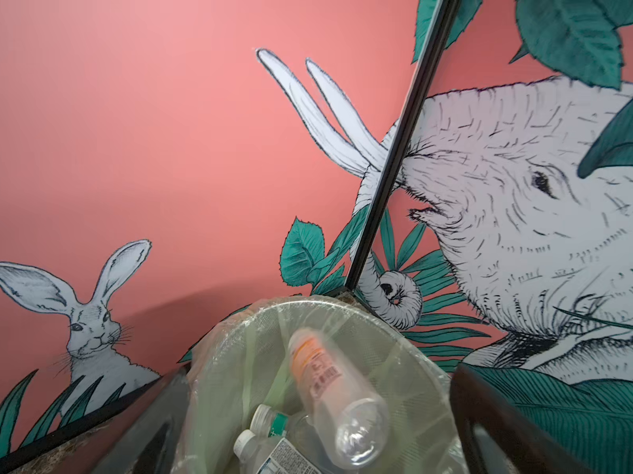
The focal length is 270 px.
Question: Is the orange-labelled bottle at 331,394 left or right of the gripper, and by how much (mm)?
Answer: right: 17

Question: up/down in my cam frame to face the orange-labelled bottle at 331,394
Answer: down

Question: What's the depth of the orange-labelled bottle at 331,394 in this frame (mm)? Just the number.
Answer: 271

